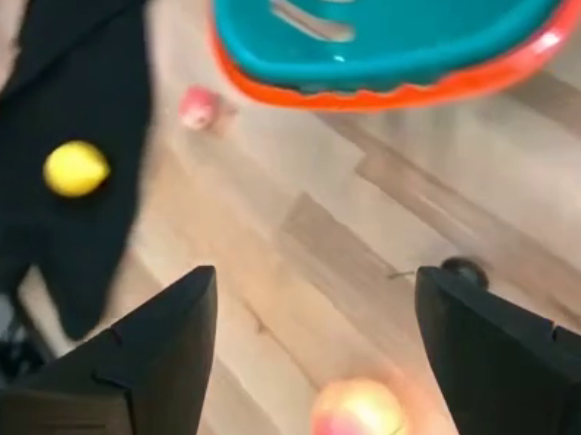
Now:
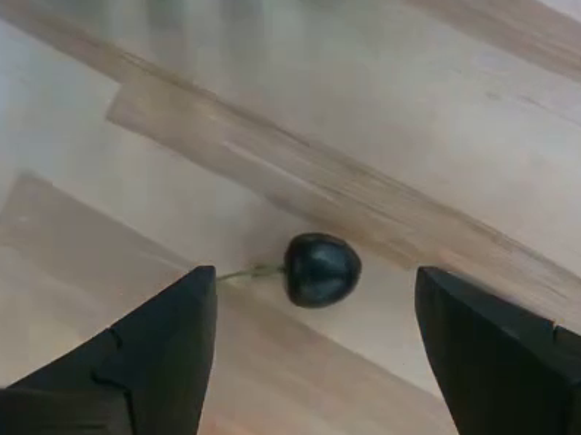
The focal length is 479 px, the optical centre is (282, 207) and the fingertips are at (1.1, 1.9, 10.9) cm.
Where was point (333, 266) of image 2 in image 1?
[470, 280]
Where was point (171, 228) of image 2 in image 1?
[380, 240]
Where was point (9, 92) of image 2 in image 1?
[305, 149]
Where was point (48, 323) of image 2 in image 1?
[305, 282]
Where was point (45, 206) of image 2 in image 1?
[313, 214]
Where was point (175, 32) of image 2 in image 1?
[400, 128]
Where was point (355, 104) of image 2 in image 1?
[508, 183]
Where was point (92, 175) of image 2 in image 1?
[341, 202]
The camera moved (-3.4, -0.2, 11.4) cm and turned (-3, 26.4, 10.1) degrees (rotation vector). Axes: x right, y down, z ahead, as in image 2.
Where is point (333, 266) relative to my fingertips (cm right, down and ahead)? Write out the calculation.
Same point in image 1: (470, 280)
Lens distortion: small
Without the rotation = (470, 280) rotated by (3, -26.4, -10.1) degrees = (248, 237)
Disparity in x = 248 - 333 = -85 px
Pixels from centre = 248 - 282 = -34 px
Depth = (focal length · move right - pixels from centre · move ahead) / disparity = (479 · (-3.4) - (-34) · 11.4) / (-85) = (-1628.6 - (-387.6)) / (-85) = -1241 / (-85) = 14.6 cm
Right of the camera = (x - centre x) · depth / focal length = (333 - 282) · 14.6 / 479 = 1.6 cm
Down from the camera = (y - centre y) · depth / focal length = (266 - 207) · 14.6 / 479 = 1.8 cm
Offset = (right, down, depth) - fingertips = (1.6, 1.8, 14.6) - (1.1, 1.9, 10.9) = (0.5, -0.1, 3.7) cm
Between the fingers? no
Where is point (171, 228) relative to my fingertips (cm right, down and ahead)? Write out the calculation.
Same point in image 1: (380, 240)
Lens distortion: small
Without the rotation = (380, 240) rotated by (3, -26.4, -10.1) degrees = (158, 217)
Disparity in x = 158 - 171 = -13 px
Pixels from centre = 158 - 282 = -124 px
Depth = (focal length · move right - pixels from centre · move ahead) / disparity = (479 · (-3.4) - (-124) · 11.4) / (-13) = (-1628.6 - (-1413.6)) / (-13) = -215 / (-13) = 16.5 cm
Right of the camera = (x - centre x) · depth / focal length = (171 - 282) · 16.5 / 479 = -3.8 cm
Down from the camera = (y - centre y) · depth / focal length = (228 - 207) · 16.5 / 479 = 0.7 cm
Offset = (right, down, depth) - fingertips = (-3.8, 0.7, 16.5) - (1.1, 1.9, 10.9) = (-4.9, -1.2, 5.6) cm
Between the fingers? no
